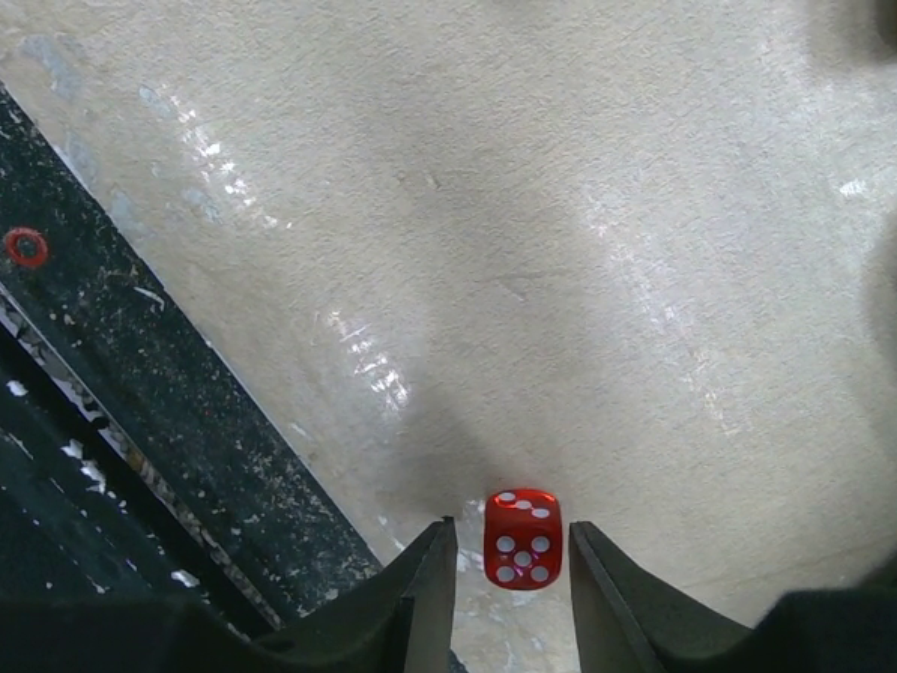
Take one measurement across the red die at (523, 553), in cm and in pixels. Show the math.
Physical size ≈ 2.3 cm
Edges: (523, 488), (523, 589)
Apparent size = 589 - 488 = 101 px
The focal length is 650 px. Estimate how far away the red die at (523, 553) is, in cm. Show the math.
Distance from the camera = focal length * physical size / apparent size = 650 * 2.3 / 101 = 14.8 cm
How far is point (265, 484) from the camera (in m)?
0.171
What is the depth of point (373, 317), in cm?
14.6
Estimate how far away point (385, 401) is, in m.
0.152
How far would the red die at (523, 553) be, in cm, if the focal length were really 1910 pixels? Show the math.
Distance from the camera = focal length * physical size / apparent size = 1910 * 2.3 / 101 = 43.5 cm
